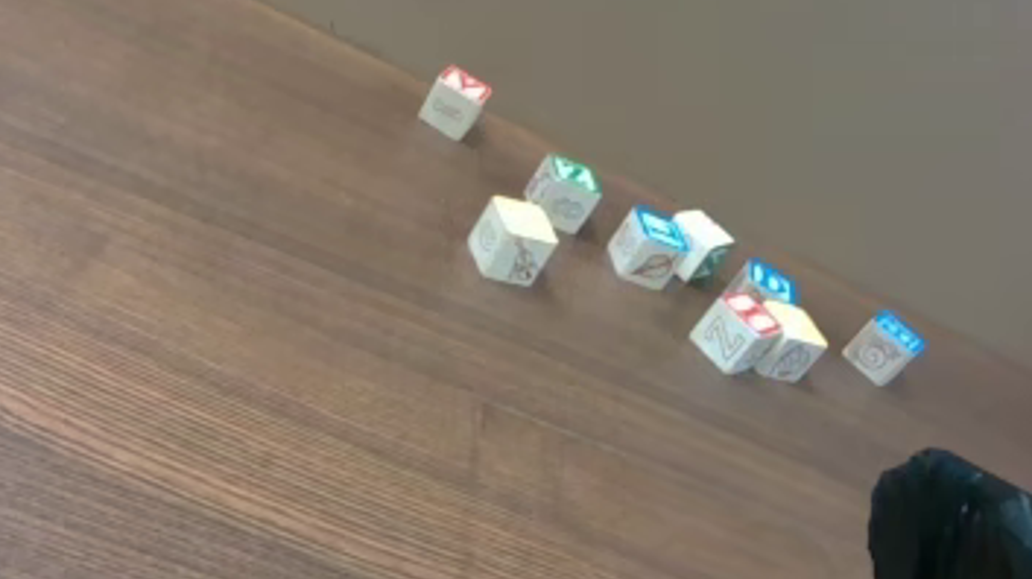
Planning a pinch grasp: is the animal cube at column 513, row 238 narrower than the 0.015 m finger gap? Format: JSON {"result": false}
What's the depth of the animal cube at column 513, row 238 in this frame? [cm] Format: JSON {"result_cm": 45.7}
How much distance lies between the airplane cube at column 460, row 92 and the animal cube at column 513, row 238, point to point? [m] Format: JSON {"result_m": 0.135}
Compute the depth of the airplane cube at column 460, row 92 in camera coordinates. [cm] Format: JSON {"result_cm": 56.5}
